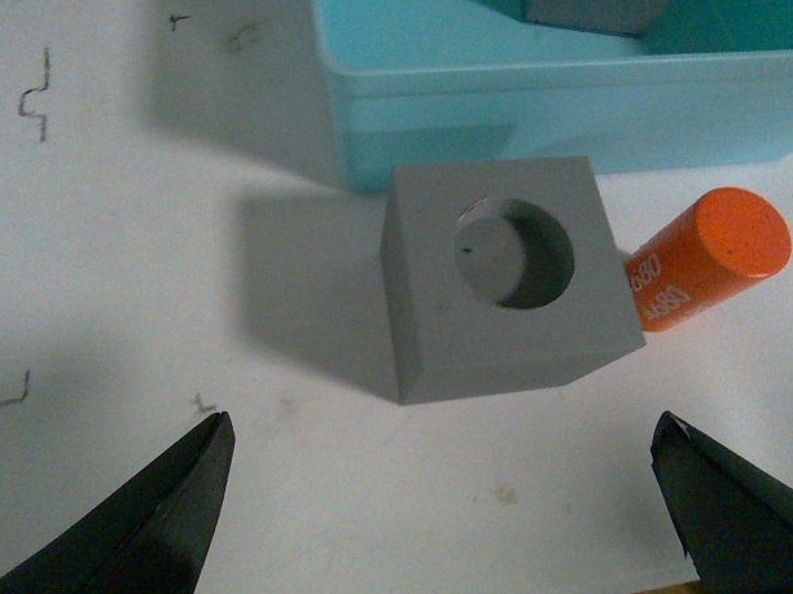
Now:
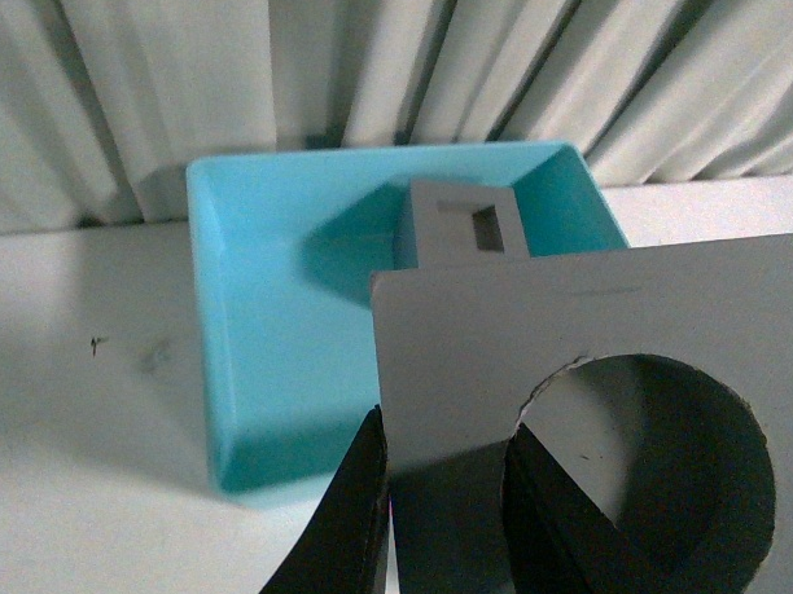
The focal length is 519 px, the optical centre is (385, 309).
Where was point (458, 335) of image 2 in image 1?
moved
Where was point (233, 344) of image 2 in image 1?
[329, 32]
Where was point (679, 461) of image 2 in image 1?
moved
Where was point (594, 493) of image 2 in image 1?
moved
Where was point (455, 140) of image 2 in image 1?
out of view
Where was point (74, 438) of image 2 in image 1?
[158, 107]
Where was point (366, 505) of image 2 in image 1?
on the gripper
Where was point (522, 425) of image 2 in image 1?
on the gripper
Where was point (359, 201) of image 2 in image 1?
out of view
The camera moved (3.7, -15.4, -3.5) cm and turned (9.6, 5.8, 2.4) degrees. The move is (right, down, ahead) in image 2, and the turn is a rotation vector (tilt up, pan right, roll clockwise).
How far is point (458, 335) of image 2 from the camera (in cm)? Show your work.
Same point in image 1: it moved, so can't triangulate
Depth by eye ≈ 9.0 cm
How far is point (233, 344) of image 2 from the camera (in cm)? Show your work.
Same point in image 1: (329, 32)
Lens distortion: small
Corrected for the turn = (329, 32) rotated by (-9.6, -5.8, -2.4) degrees = (272, 135)
Shift in y = 135 - 344 = -209 px
Pixels from centre = 135 - 309 = -174 px
Depth = (focal length * move down - pixels from centre * move ahead) / shift = (519 * (-15.4) - (-174) * (-3.5)) / (-209) = (-7992.6 - 609) / (-209) = -8601.6 / (-209) = 41.2 cm
